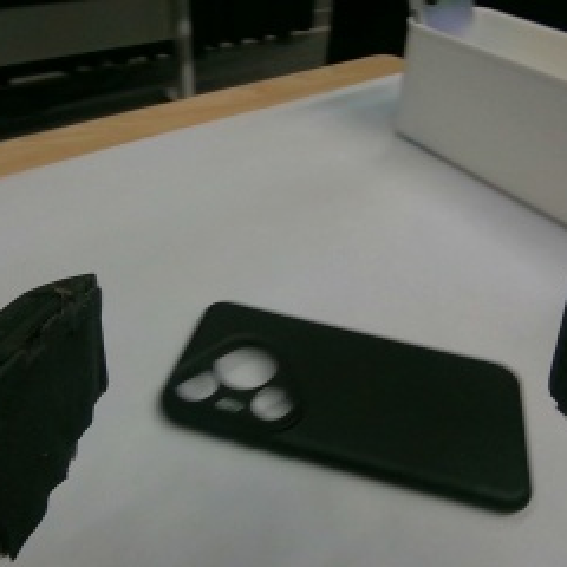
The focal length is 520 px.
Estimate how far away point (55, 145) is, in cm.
44.8
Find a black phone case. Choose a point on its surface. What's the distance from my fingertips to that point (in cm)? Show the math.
Where the fingertips would meet: pixel (325, 318), depth ≈ 11.4 cm
Black phone case: pixel (405, 412), depth ≈ 23.2 cm
Forward = object depth - fingertip depth = 23.2 - 11.4 = 11.8 cm
Right of the fingertips ≈ 4.6 cm
Down from the fingertips ≈ 5.1 cm
Distance = √(forward² + right² + down²) = √(11.8² + 4.6² + 5.1²) = 13.7 cm
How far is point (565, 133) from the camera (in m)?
0.336
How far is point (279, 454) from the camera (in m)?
0.224
